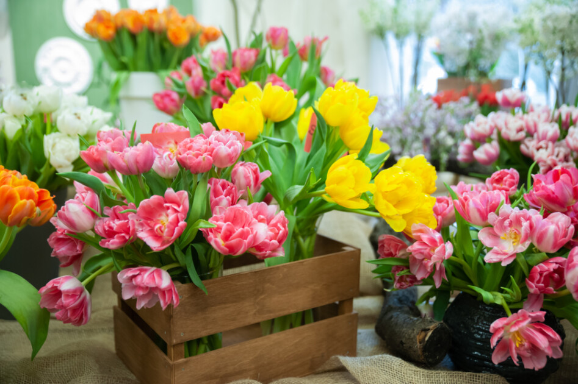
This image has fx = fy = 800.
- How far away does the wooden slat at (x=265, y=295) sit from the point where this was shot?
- 112 cm
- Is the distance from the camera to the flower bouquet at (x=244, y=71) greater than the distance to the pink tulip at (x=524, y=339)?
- yes
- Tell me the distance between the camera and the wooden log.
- 117 cm
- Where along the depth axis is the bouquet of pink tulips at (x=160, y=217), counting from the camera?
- 98 cm
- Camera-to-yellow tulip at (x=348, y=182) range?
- 103 cm
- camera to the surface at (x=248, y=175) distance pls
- 104 cm
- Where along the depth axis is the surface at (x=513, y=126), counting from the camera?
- 143 cm
